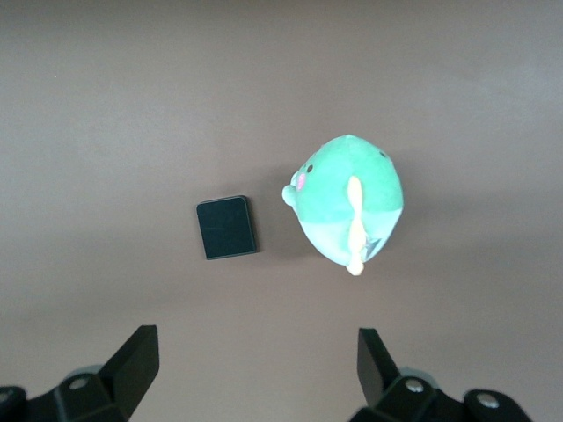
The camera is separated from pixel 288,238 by 0.493 m.
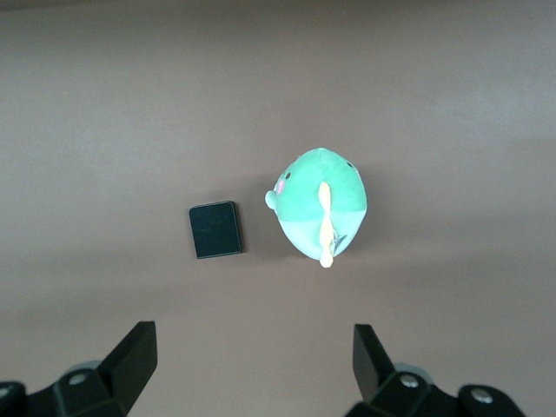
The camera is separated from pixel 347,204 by 0.353 m.
